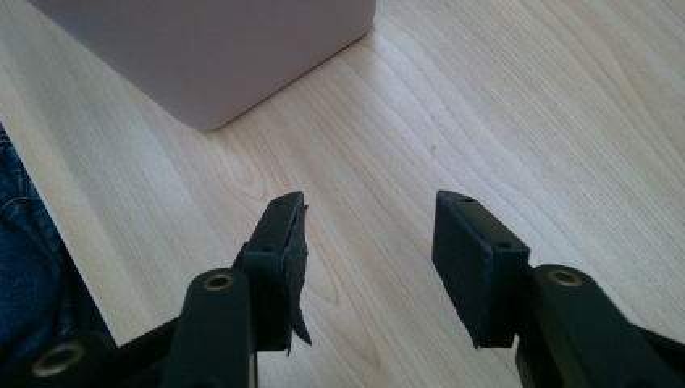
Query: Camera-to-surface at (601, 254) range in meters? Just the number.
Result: 0.197
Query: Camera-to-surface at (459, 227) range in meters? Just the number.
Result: 0.086
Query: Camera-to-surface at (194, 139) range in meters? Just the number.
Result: 0.226
